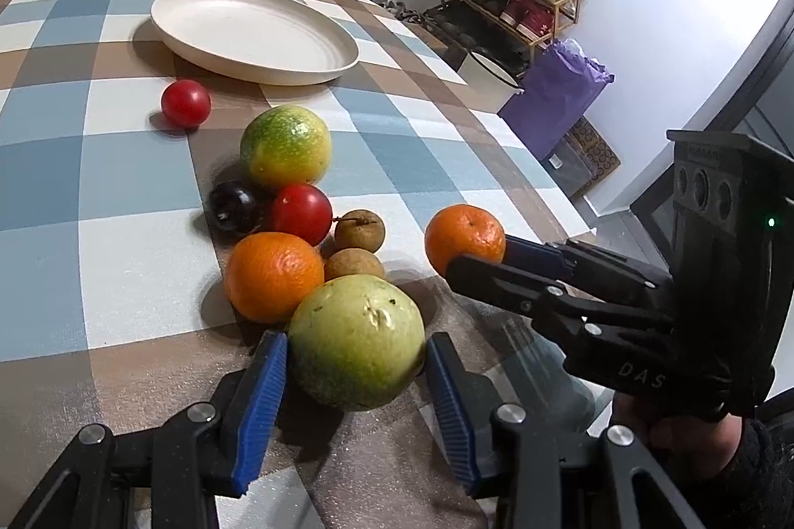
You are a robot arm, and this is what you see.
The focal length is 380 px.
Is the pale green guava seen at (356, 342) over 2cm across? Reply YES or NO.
YES
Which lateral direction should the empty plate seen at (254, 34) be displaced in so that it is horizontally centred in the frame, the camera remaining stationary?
right
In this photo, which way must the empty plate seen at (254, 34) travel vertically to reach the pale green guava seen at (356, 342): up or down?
down
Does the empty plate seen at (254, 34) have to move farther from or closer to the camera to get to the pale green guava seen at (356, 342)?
closer
